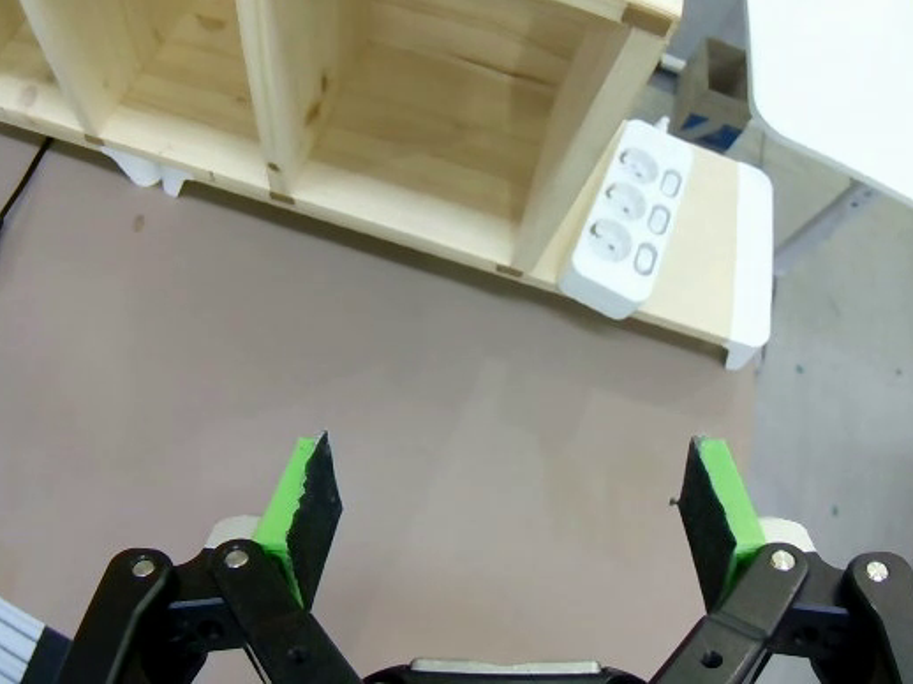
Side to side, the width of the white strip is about 6.8 cm.
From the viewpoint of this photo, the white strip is 50.9 cm away.
